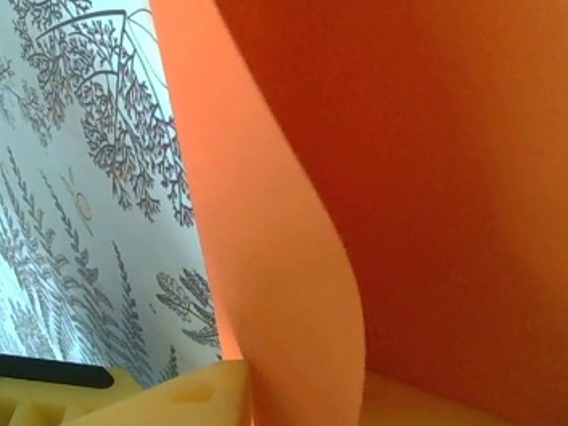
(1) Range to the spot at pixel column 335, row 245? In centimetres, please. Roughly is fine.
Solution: It's about 6 centimetres away.
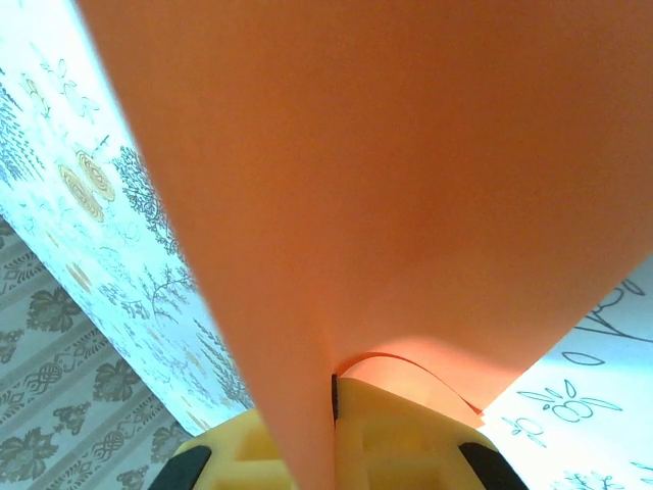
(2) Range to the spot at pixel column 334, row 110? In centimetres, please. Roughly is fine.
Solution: It's about 7 centimetres away.
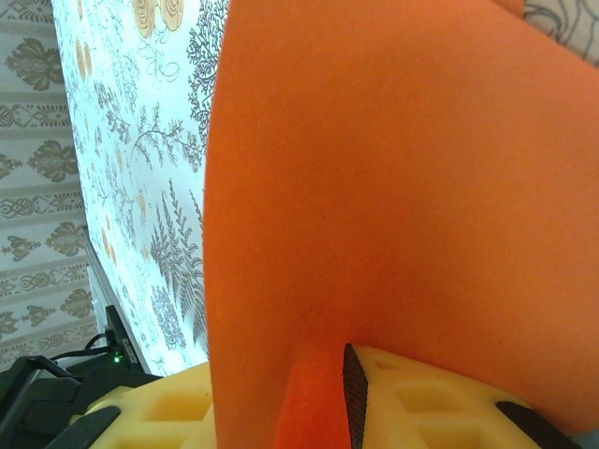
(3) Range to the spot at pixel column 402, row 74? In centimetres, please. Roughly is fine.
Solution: It's about 7 centimetres away.
